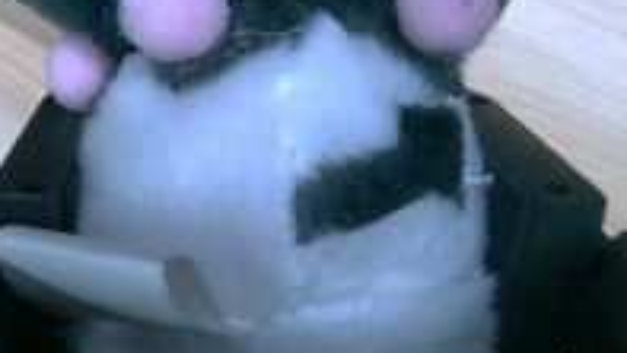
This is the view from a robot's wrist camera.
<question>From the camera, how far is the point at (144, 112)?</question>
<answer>It's roughly 7.7 centimetres from the lens.</answer>
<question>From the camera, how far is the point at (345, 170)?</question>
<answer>It's roughly 7.2 centimetres from the lens.</answer>
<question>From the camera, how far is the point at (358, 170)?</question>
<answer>It's roughly 7.2 centimetres from the lens.</answer>
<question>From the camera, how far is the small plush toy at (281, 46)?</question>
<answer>It's roughly 7.2 centimetres from the lens.</answer>
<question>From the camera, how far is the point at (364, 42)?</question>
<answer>It's roughly 7.4 centimetres from the lens.</answer>
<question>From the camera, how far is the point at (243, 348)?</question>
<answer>It's roughly 7.1 centimetres from the lens.</answer>
